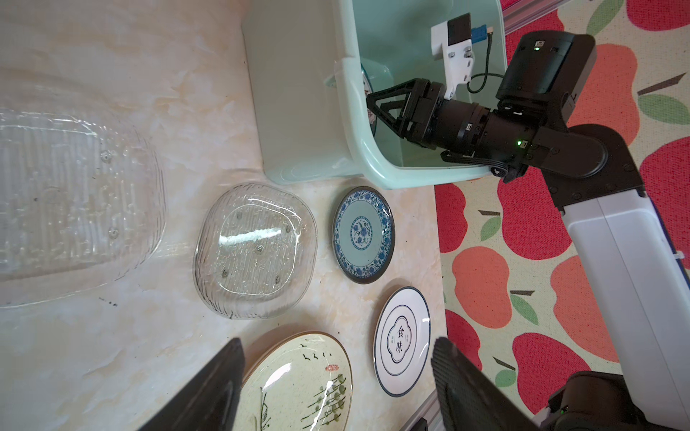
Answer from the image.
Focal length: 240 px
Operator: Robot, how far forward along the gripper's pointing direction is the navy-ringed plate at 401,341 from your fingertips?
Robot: I'd say 252 millimeters.
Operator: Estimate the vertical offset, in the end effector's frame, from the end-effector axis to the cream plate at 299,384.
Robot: That's 248 millimeters down, gripper frame.
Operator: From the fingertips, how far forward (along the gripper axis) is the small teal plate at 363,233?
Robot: About 297 millimeters along the axis.
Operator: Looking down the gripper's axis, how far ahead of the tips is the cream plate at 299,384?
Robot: About 129 millimeters, forward only.
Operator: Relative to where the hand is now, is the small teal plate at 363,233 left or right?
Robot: Should be right.
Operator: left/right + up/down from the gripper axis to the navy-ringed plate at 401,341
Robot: Shift 126 millimeters right and 337 millimeters down.
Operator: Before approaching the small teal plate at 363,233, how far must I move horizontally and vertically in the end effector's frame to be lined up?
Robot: Move 46 millimeters right and 134 millimeters down.
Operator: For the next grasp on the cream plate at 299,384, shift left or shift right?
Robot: Looks like left.
